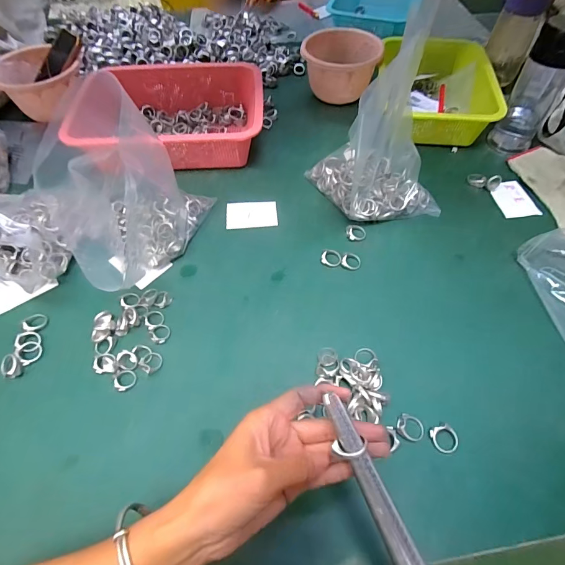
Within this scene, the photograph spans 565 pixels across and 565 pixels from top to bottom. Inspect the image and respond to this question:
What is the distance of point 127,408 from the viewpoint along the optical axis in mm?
381

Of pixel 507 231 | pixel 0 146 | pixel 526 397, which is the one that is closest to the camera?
pixel 526 397

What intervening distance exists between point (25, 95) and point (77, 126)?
18.9 centimetres

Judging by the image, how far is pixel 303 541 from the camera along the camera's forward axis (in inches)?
12.54

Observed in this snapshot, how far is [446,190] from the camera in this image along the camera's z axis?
1.889 ft

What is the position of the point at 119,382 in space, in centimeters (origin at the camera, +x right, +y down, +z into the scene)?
(-17.7, 10.8, 39.5)

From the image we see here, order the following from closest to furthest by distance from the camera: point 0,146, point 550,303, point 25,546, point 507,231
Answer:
point 25,546 → point 550,303 → point 507,231 → point 0,146

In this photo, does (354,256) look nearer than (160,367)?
No

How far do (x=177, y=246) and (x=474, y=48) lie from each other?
0.677 m

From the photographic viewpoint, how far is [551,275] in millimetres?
458

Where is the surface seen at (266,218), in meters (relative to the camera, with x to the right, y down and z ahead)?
(-0.025, -0.096, 0.541)

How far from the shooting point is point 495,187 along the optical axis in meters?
0.568

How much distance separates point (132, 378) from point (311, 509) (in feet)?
0.746

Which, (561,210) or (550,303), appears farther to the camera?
(561,210)

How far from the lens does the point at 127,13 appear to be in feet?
2.517

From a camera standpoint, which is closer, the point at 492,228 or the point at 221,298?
the point at 221,298

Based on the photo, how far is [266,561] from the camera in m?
0.312

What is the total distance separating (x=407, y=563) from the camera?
0.227m

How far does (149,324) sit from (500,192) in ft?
1.818

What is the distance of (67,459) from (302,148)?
55.1 cm

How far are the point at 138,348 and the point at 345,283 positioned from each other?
0.862 feet

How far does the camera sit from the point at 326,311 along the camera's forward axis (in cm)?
44.9

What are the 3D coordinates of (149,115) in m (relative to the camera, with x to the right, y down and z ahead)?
(-0.244, -0.307, 0.668)
